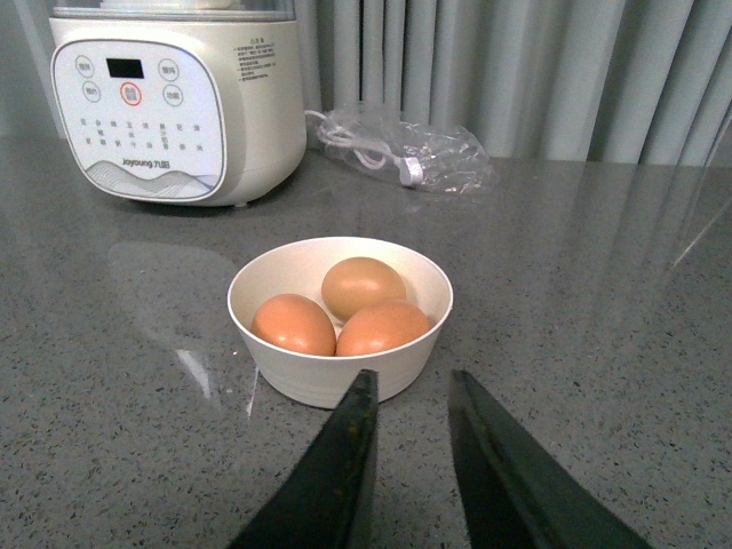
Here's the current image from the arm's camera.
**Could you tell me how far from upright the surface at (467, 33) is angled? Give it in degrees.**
2

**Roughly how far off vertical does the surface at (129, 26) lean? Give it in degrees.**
41

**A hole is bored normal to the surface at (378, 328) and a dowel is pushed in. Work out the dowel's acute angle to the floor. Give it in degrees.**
75

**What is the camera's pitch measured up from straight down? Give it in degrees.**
60

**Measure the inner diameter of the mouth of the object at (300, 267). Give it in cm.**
11.3

